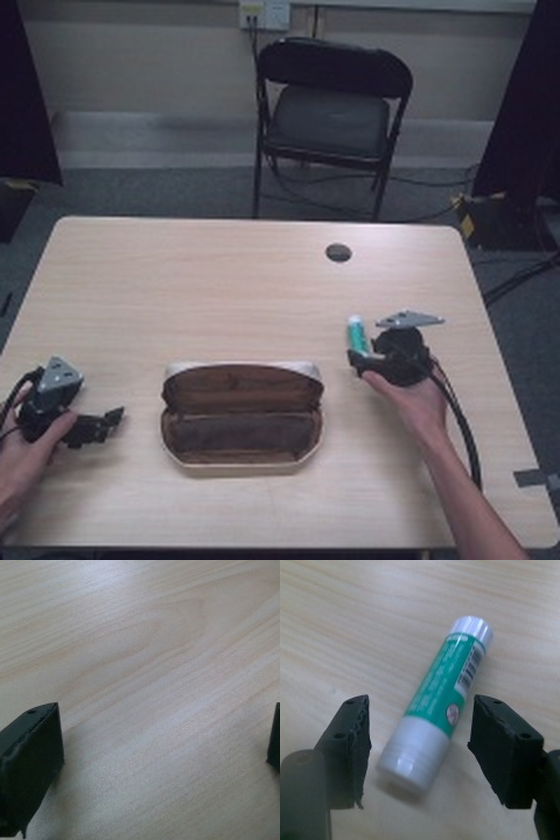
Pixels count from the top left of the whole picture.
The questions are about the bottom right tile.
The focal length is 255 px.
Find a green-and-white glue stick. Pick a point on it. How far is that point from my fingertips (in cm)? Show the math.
Where the fingertips would meet: pixel (419, 714), depth: about 11.2 cm
Green-and-white glue stick: pixel (439, 705), depth: about 12.0 cm
Ahead = object depth - fingertip depth = 12.0 - 11.2 = 0.8 cm
Right of the fingertips: about 1.0 cm
Down from the fingertips: about -0.4 cm
Total distance = sqrt(ahead^2 + right^2 + down^2) = sqrt(0.8^2 + 1.0^2 + (-0.4)^2) = 1.3 cm
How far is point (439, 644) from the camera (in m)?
0.17
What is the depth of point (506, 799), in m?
0.07
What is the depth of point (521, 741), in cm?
6.9
